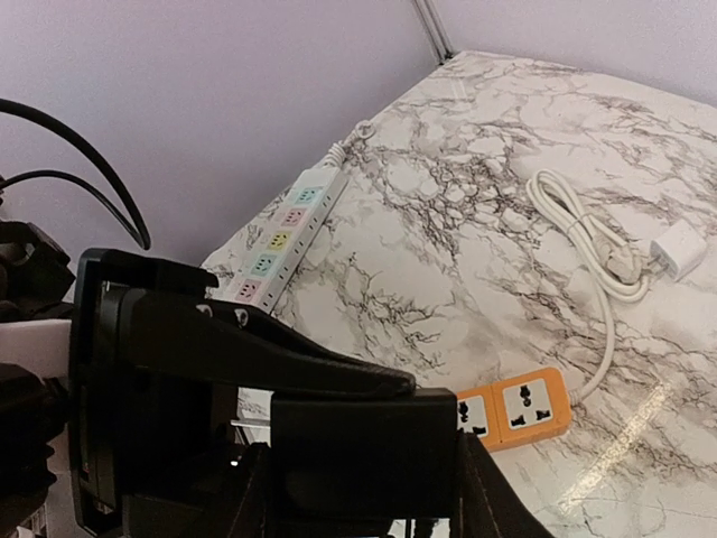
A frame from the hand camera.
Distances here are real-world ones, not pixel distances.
1. How far from the spot at (355, 344) is the spot at (650, 66)? Roughly is fine. Answer in a sentence.
distance from the spot at (650, 66) to the spot at (355, 344) is roughly 22 inches
2. What depth does the camera see the spot at (73, 409) at? Roughly is fine. Answer in a sentence.
In camera coordinates, the spot at (73, 409) has a depth of 4 inches.
3. What's the z-distance of the spot at (66, 315) from the camera? Roughly is fine. Answer in a sentence.
Along the camera's viewing axis, the spot at (66, 315) is 5 inches out.
